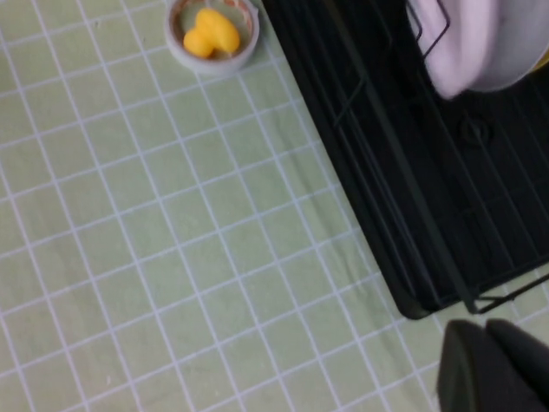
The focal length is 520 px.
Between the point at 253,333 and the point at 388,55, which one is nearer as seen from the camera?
the point at 253,333

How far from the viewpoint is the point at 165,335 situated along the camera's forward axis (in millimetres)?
466

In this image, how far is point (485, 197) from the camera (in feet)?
1.731

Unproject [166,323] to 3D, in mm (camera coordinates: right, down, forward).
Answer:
(-97, 105, 468)

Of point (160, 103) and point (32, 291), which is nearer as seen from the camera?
point (32, 291)

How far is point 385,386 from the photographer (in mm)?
485

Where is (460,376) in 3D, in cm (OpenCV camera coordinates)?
(3.6, 3.3, 10.2)

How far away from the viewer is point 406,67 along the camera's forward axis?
53.6 centimetres

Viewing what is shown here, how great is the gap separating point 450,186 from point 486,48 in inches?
5.27

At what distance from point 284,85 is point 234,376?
0.285 m

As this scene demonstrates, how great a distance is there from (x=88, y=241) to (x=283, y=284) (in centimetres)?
18.2

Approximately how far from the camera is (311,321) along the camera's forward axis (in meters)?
0.488

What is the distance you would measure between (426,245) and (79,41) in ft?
1.254

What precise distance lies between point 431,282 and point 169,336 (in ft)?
0.789

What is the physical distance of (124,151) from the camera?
19.61 inches

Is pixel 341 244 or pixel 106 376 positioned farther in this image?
pixel 341 244

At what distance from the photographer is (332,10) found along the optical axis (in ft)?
1.367

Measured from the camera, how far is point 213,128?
0.514 meters

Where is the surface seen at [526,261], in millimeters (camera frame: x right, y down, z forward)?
(244, 54, 514)

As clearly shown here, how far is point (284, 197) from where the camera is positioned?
51.1 cm

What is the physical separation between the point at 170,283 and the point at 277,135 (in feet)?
0.580
